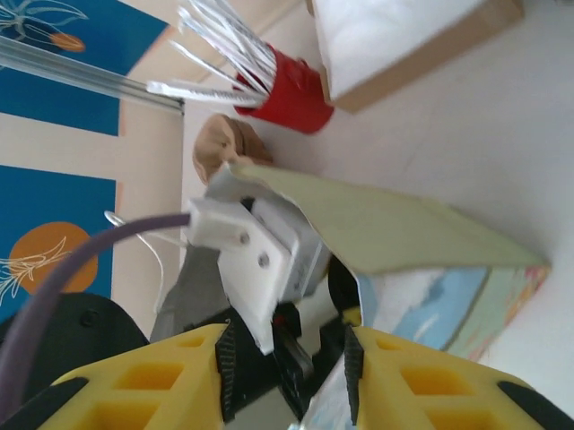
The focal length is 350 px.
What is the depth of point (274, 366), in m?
0.20
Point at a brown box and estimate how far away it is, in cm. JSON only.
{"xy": [493, 17], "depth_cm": 32.3}
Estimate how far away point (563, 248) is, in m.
0.29
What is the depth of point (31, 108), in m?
0.73
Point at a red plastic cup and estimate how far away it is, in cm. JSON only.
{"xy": [296, 105], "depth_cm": 46.1}
